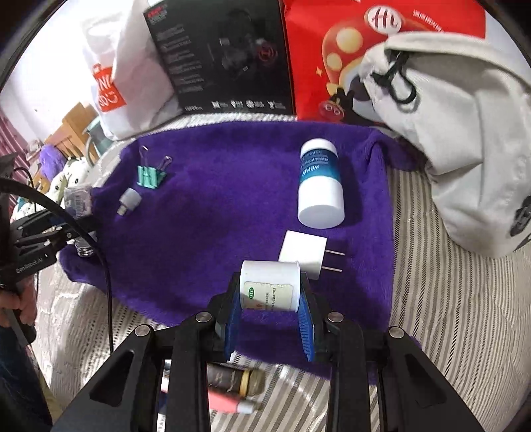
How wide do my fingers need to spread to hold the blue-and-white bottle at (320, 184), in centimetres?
3.3 centimetres
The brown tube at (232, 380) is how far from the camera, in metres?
0.112 metres
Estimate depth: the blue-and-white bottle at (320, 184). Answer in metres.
0.144 metres
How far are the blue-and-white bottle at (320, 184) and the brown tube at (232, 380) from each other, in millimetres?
157 millimetres
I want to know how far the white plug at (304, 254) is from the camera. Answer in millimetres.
131 millimetres
